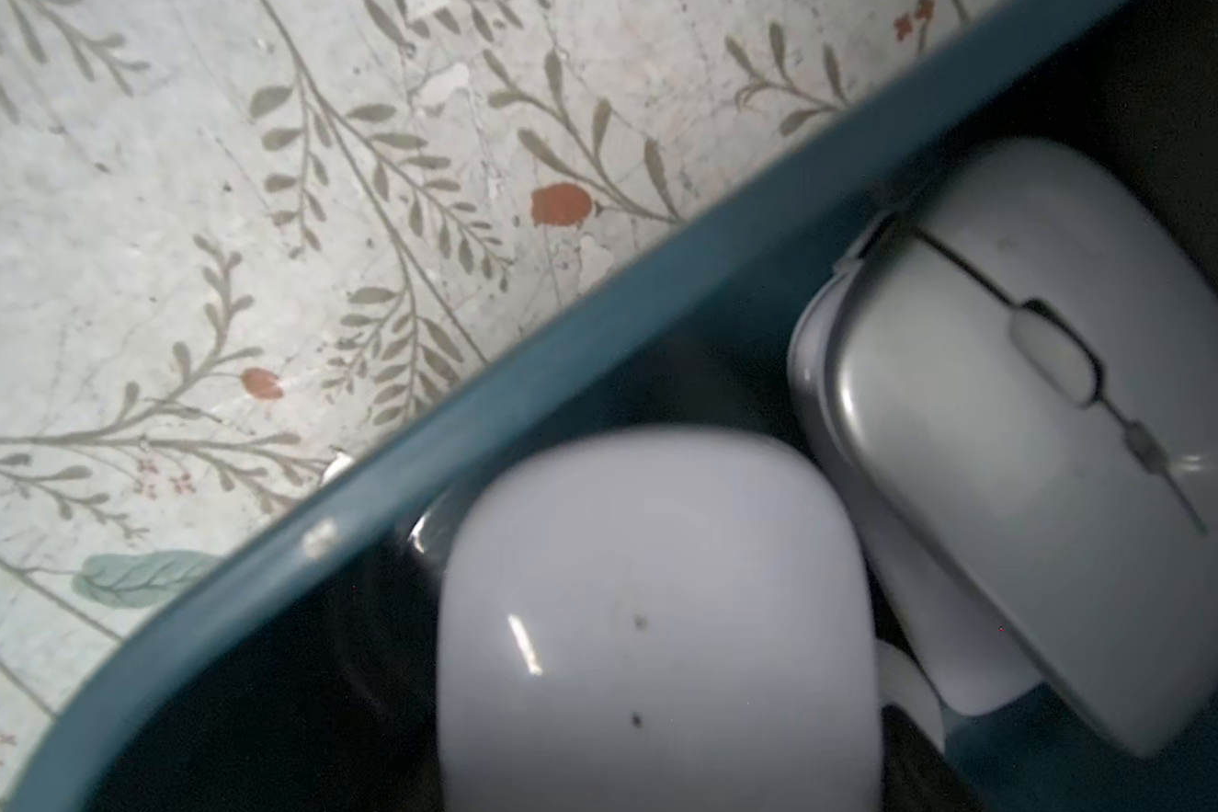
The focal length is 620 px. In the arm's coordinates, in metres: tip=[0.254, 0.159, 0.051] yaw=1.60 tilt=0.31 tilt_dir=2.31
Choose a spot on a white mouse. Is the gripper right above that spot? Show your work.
White mouse: at (651, 656)
Where the gripper would land: (634, 582)
Error right in the picture ~ -0.009 m (measured in the arm's xy plane; from this camera angle, the point appears right of the landing spot)
Error up in the picture ~ 0.028 m (measured in the arm's xy plane; from this camera angle, the point appears below the landing spot)
Picture right, in the arm's axes = (cos(yaw), sin(yaw)) = (cos(1.60), sin(1.60)) = (-0.029, 1.000)
Picture up, in the arm's axes = (-sin(yaw), cos(yaw)) = (-1.000, -0.029)
Move = error right * picture right + error up * picture up = -0.009 * (-0.029, 1.000) + 0.028 * (-1.000, -0.029) = (-0.028, -0.010) m
Goal = tip + move = (0.254, 0.159) + (-0.028, -0.010) = (0.226, 0.149) m
Length of the move = sqrt((-0.028)**2 + (-0.010)**2) = 0.030 m
Lined up (within 0.02 m)? 0.030 >= 0.02, so no
